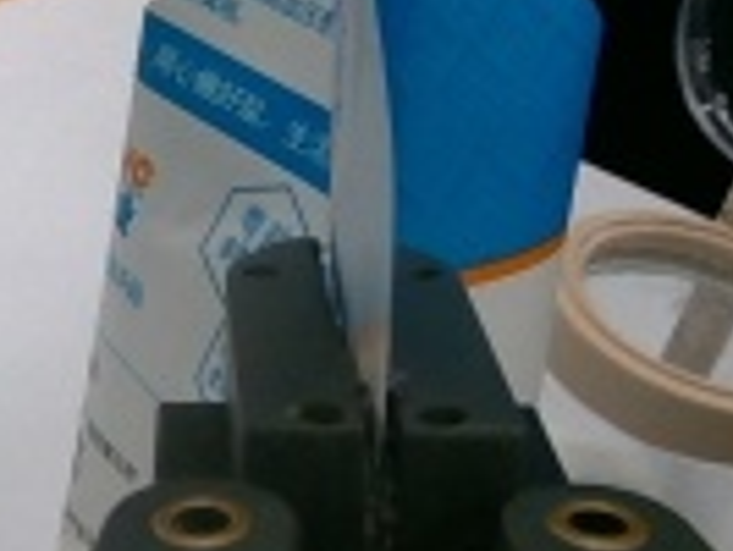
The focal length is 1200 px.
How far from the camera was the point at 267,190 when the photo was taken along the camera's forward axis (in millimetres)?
153

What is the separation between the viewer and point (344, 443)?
3.32 inches

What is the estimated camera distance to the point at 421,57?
0.132m

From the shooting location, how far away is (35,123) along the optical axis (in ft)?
1.568

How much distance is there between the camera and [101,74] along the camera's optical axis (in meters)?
0.521

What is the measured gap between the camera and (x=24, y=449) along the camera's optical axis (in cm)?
33.6

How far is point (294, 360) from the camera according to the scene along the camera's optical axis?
95mm

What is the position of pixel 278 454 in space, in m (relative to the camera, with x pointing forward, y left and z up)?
(0.084, 0.006, -0.013)

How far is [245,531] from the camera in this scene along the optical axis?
7.5 centimetres

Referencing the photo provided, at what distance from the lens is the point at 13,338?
0.373 m

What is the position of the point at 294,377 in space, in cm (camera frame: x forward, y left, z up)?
(9.2, 0.6, -0.8)

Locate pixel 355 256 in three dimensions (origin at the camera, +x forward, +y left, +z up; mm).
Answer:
(101, 1, 1)

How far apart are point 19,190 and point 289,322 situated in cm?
36.1

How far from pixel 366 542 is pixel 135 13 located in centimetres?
52.1

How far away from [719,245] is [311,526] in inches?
10.14
